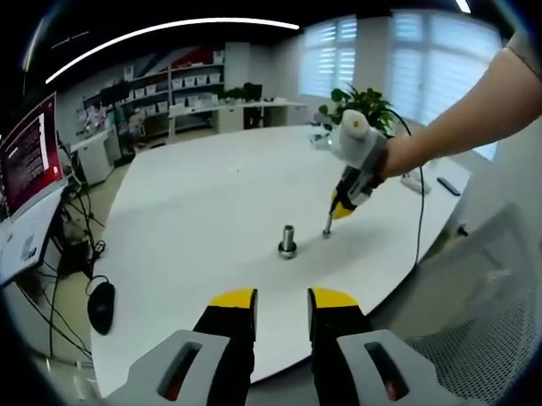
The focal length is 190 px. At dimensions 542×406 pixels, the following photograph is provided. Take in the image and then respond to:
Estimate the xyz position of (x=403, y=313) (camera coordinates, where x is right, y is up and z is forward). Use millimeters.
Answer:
(231, -196, 230)

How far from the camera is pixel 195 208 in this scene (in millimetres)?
484

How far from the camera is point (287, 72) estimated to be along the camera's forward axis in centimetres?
391.8

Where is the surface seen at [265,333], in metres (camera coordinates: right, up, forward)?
(-0.010, -0.193, 0.232)

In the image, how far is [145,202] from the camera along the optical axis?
1.663ft

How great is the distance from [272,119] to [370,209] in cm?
355.8

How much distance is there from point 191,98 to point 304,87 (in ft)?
9.729

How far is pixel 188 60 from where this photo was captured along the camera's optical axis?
366.1cm

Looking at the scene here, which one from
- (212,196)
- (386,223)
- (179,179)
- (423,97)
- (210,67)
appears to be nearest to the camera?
(386,223)

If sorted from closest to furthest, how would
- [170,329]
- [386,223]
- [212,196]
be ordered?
[170,329] < [386,223] < [212,196]

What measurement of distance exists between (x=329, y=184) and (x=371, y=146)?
378mm

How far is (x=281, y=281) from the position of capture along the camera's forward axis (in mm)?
312

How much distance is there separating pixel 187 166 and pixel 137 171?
273 mm

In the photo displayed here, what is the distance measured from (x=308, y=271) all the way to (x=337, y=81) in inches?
139.73

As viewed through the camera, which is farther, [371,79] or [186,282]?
[371,79]

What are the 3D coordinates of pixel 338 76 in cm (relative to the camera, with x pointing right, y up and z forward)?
(118.6, 228.9, 267.6)

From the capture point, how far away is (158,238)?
0.386 m

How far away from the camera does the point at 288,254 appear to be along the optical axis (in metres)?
0.347

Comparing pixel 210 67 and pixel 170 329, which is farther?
pixel 210 67

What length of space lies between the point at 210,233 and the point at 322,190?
0.354 m

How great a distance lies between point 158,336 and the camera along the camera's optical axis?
0.673ft

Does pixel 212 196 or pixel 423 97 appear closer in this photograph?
pixel 212 196

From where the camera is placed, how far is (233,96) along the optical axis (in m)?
3.025
